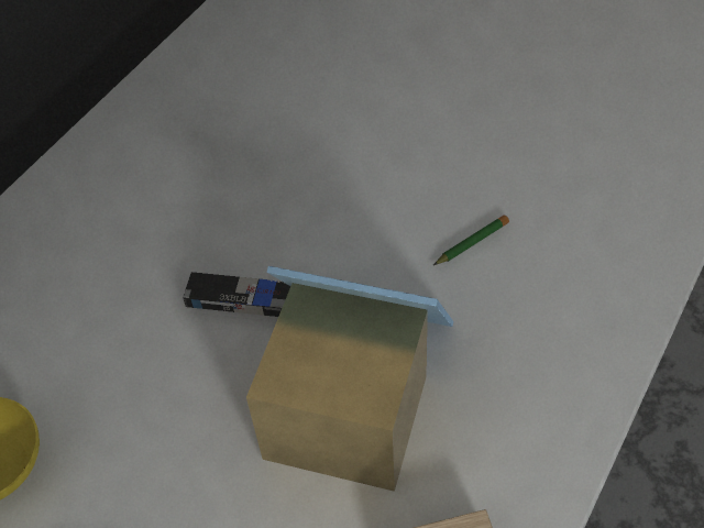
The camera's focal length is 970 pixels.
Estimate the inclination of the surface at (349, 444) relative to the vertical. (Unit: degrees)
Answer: 0
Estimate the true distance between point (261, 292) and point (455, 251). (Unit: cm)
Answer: 18.5
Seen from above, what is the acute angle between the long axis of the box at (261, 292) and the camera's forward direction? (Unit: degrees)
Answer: 77
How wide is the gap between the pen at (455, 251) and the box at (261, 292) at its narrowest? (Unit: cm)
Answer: 12.7
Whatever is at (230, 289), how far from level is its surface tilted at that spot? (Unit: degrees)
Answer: 0
